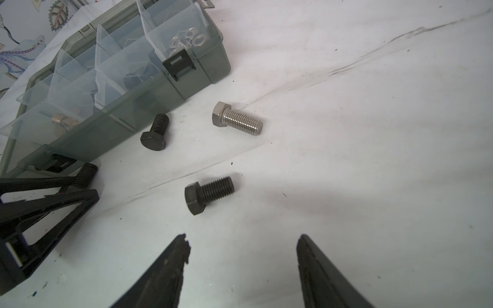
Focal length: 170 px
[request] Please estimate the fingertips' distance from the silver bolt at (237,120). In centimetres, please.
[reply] 10.6 centimetres
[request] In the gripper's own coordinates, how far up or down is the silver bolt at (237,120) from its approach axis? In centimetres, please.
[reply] 3.1 centimetres up
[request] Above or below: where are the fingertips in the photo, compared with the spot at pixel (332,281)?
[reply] above
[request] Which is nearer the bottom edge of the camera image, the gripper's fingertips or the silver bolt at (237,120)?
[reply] the gripper's fingertips
